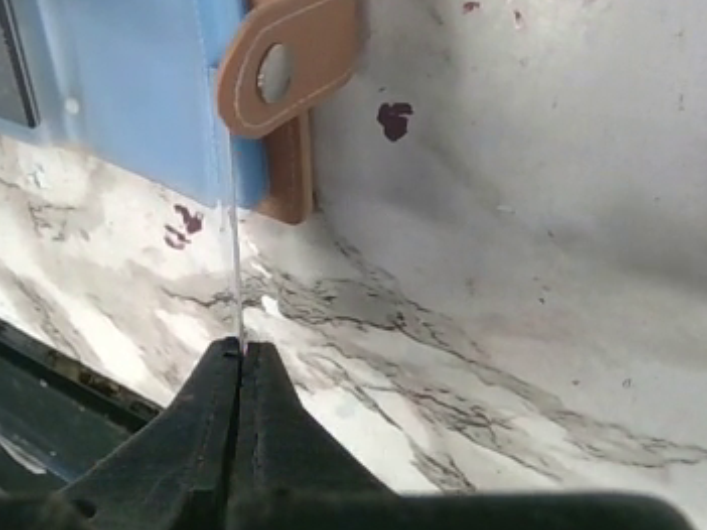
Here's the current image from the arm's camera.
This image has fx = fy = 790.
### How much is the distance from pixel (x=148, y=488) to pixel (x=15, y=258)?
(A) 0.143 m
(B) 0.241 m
(B) 0.241 m

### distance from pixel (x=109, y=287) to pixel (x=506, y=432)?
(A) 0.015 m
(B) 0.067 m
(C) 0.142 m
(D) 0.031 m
(C) 0.142 m

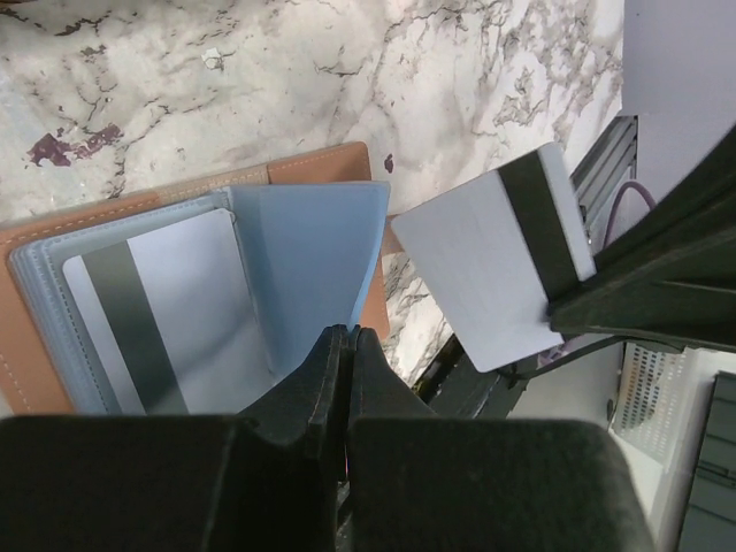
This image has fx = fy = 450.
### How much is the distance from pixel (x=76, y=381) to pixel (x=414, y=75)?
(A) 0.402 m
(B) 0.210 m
(B) 0.210 m

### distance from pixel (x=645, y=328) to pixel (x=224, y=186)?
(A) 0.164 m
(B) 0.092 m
(A) 0.164 m

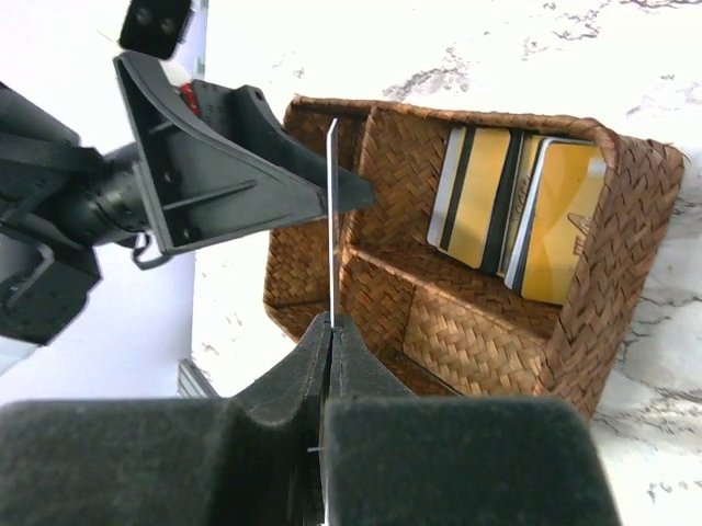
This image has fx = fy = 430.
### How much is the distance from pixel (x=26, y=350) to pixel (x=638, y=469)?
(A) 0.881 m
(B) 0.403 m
(B) 0.403 m

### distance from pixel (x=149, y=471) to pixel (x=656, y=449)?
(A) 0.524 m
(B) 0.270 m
(B) 0.270 m

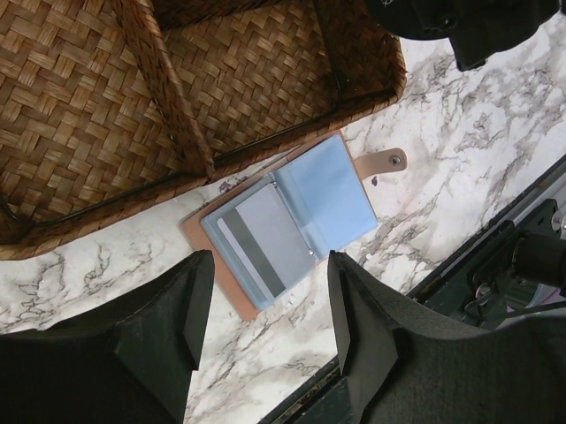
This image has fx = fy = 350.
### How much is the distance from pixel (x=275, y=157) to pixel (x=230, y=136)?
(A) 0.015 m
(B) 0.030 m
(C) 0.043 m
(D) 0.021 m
(C) 0.043 m

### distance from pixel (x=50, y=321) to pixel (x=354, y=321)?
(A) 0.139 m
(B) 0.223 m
(B) 0.223 m

